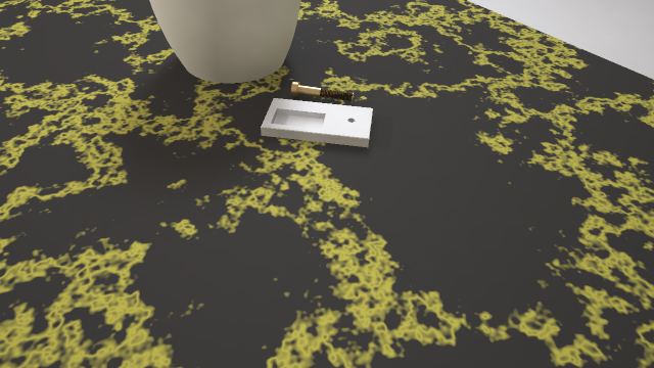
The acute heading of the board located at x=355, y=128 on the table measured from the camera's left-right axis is 8 degrees.
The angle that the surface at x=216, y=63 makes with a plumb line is 18 degrees.
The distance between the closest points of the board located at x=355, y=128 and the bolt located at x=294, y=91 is 12 millimeters.
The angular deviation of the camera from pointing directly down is 48 degrees.
